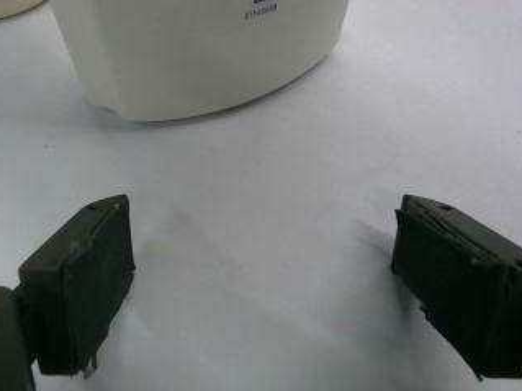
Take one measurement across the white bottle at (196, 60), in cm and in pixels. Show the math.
Physical size ≈ 8.6 cm
Endpoints: (72, 60), (319, 60)
Size in the image = 319 − 72 = 247 px
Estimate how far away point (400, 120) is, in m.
0.128
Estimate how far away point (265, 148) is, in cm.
12.3
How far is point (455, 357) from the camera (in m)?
0.092
